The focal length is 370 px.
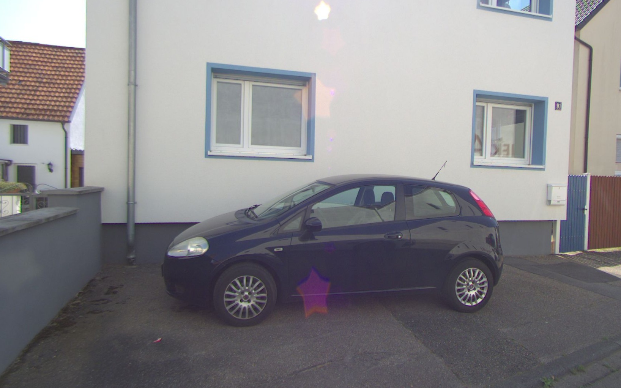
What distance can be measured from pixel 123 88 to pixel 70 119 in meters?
16.1

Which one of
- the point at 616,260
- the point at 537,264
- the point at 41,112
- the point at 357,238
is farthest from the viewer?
the point at 41,112

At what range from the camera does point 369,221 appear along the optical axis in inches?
157

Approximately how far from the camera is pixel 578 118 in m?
12.2

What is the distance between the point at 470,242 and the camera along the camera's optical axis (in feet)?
13.6

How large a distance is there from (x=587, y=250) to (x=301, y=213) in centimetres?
739

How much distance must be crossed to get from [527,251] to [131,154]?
7.52 meters

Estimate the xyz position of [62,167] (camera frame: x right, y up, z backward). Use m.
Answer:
(-12.02, 1.24, -18.79)

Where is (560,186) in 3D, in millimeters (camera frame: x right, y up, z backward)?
(5067, 151, -7312)

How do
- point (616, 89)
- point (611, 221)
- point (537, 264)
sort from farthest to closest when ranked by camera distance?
1. point (616, 89)
2. point (611, 221)
3. point (537, 264)

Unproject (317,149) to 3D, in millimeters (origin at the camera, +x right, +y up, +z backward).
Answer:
(125, 715, -6249)

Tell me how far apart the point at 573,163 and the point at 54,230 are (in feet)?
47.0

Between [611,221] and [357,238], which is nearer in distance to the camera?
[357,238]

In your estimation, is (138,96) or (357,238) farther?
(138,96)

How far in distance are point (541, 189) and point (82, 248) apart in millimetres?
7974

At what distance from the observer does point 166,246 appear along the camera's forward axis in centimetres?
592

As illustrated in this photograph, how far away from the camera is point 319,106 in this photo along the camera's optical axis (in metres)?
6.23

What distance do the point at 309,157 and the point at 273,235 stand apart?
2.76 m

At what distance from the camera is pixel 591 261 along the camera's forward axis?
22.9ft

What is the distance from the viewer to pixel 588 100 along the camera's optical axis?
12.3 meters

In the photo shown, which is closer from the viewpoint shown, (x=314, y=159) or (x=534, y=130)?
(x=314, y=159)

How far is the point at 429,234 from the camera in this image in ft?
13.1

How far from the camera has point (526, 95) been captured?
23.6ft
